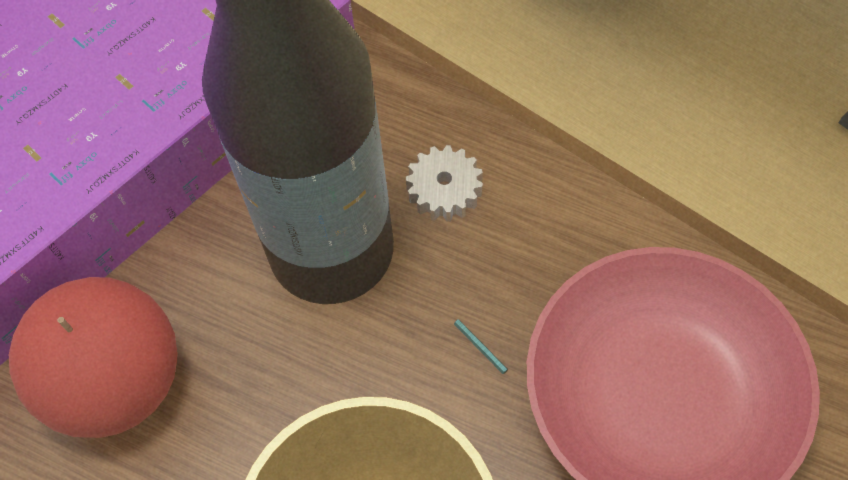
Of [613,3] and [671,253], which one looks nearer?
[671,253]

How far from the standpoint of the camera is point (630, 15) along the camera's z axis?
52.0 centimetres

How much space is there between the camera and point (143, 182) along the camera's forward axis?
1.485 feet

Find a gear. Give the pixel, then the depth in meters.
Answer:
(450,193), 0.481 meters

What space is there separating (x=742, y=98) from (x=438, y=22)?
0.157 metres

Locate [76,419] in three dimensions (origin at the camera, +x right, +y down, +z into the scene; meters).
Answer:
(-0.138, 0.071, 0.402)

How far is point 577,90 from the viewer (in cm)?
50.0

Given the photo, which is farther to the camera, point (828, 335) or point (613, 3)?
point (613, 3)

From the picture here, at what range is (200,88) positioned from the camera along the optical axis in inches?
18.24

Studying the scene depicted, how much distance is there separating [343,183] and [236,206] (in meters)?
0.129

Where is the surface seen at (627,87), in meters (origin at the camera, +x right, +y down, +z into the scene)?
(0.100, -0.075, 0.500)

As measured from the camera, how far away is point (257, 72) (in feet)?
1.067

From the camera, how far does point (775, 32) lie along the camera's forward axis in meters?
0.512

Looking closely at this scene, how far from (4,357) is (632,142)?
30.7 cm

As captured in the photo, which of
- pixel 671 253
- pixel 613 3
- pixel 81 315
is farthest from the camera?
pixel 613 3

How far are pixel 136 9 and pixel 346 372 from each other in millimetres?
201

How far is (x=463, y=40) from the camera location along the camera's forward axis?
20.33 inches

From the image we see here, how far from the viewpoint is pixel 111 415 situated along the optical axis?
0.405 meters
